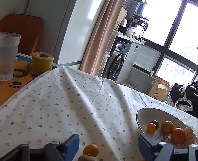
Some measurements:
Let me know the depth of the small orange @ [91, 149].

approx. 22.1 centimeters

which one is more distant the point at [34, 145] or the yellow tape roll @ [42, 62]

the yellow tape roll @ [42, 62]

Give the 3D distance separating the yellow tape roll @ [42, 62] and the point at [13, 20].

approx. 82.8 centimeters

Measure the straight-line distance from the small orange @ [91, 149] to the point at [157, 31].

approx. 298.7 centimeters

